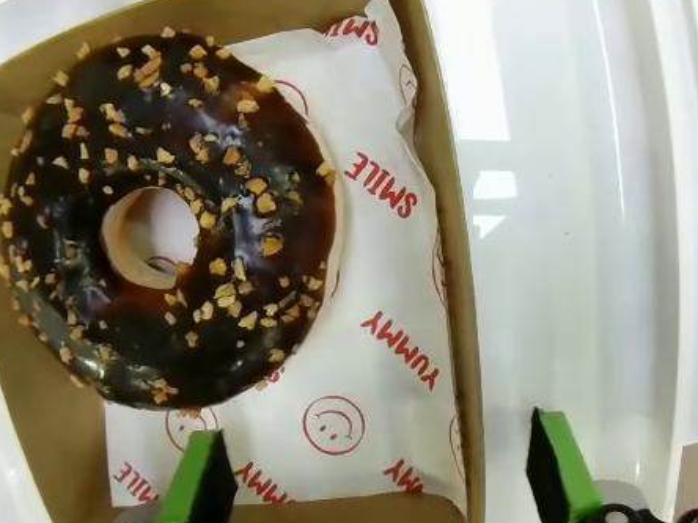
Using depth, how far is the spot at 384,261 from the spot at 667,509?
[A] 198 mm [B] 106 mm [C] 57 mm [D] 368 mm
[B] 106 mm
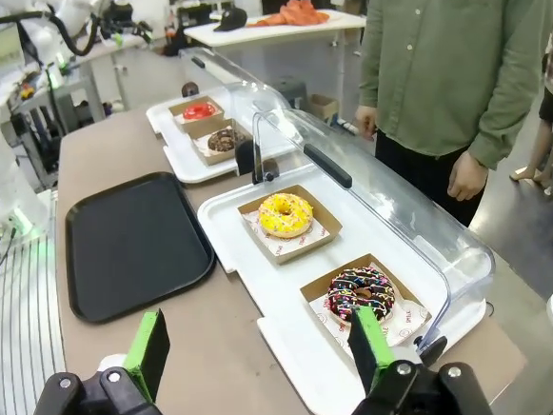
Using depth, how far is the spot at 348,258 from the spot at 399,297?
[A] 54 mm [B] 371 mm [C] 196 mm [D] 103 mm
[D] 103 mm
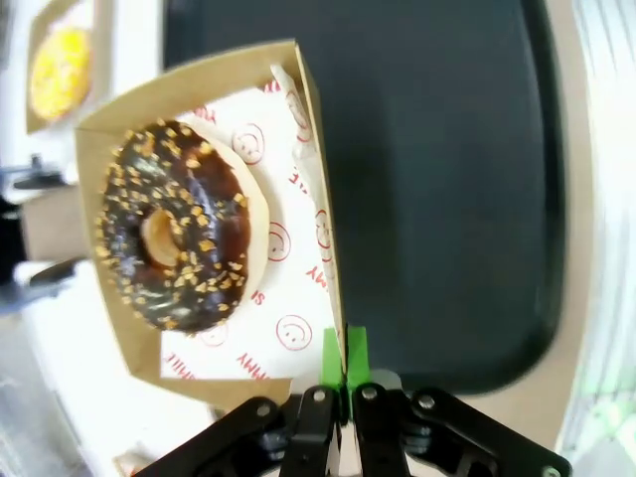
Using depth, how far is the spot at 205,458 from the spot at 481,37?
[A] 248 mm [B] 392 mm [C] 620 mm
[A] 248 mm
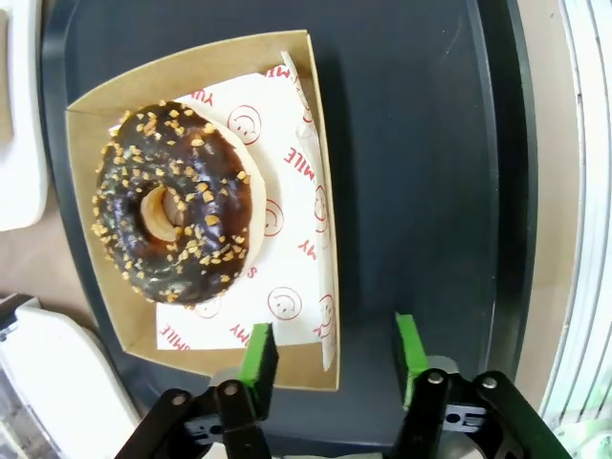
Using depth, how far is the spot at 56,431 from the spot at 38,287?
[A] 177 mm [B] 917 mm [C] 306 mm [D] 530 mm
[C] 306 mm
